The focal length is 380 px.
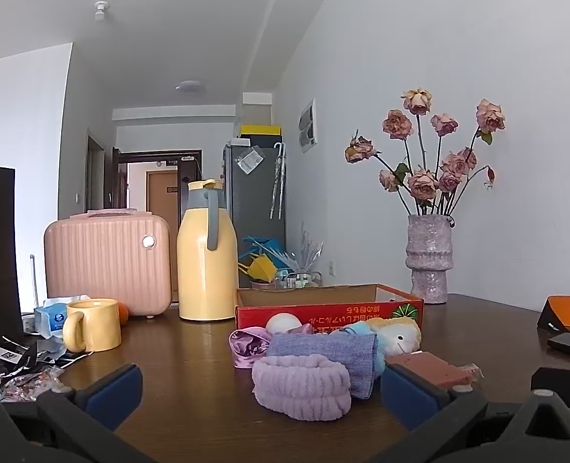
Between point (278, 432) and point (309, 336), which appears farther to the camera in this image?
point (309, 336)

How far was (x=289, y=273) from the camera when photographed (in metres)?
2.830

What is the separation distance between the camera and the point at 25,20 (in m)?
2.114

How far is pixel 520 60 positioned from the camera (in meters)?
0.809

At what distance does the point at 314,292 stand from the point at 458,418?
0.764m

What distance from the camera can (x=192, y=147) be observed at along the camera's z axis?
198.52 inches

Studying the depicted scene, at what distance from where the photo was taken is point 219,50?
3294mm

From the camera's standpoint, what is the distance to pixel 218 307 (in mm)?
793

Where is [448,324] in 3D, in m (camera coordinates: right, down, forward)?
(0.344, 0.186, 0.713)

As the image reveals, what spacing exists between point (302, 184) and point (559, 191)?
2.355 m

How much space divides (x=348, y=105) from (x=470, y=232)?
3.999ft

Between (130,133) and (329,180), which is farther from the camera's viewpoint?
(130,133)

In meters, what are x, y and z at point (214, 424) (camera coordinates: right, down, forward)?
(-0.069, 0.190, 0.330)

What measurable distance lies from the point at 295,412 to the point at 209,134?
16.793ft

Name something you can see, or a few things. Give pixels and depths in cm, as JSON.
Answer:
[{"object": "yellow thermos", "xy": [206, 265], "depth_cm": 79.1}, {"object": "yellow mug", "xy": [93, 325], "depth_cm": 54.5}, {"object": "shiny purple scrunchie", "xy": [248, 345], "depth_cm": 50.1}]

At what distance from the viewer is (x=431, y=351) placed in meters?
0.549

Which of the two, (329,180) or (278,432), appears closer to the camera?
(278,432)

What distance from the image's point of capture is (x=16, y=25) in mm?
2124
